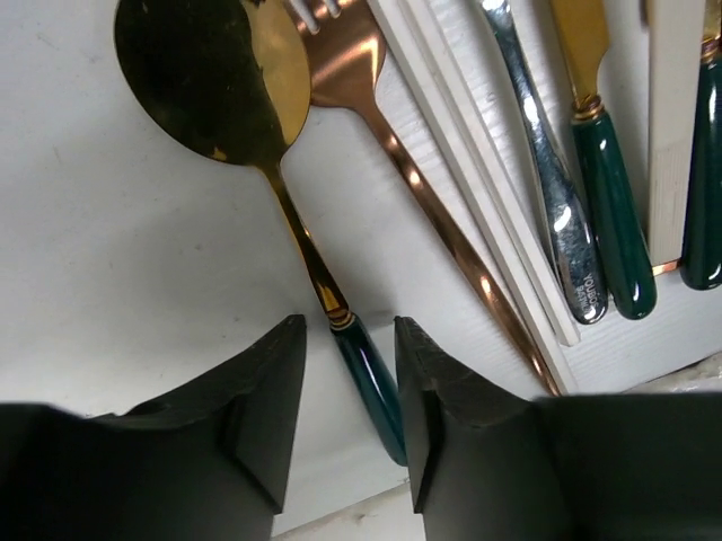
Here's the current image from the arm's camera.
**Question:** If this image were projected onto a thin translucent screen, which side of the fork at pixel (346, 44) would the gold spoon at pixel (217, 68) seem to be on, right or left, to someone standing behind the screen?
**Answer:** right

**Question:** To shrink the gap between the fork at pixel (346, 44) and the gold spoon at pixel (217, 68), which way in the picture should the fork at pixel (346, 44) be slid, left or right?
**Answer:** left

